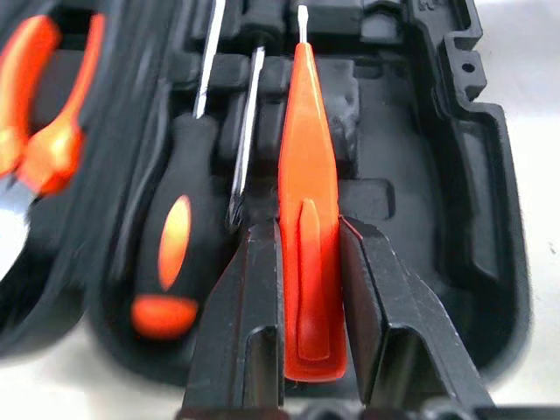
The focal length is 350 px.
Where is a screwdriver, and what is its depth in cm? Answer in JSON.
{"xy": [308, 184], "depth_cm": 9.4}
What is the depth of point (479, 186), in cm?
12.2
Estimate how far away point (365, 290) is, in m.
0.067
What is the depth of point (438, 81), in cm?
14.1
